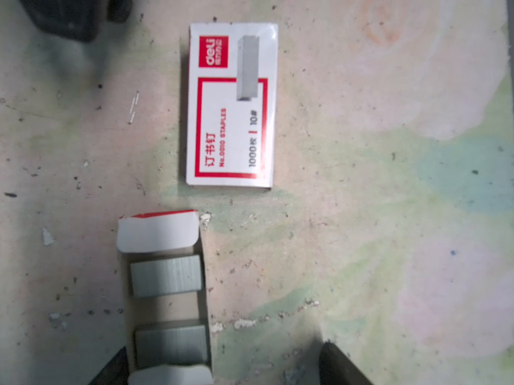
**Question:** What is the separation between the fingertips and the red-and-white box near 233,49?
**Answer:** 10.2 centimeters from the fingertips.

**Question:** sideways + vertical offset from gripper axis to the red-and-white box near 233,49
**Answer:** The gripper should go 0.4 centimeters right and 9.5 centimeters up.

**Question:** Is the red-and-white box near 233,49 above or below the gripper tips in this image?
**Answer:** In the image, the red-and-white box near 233,49 is above the gripper tips.

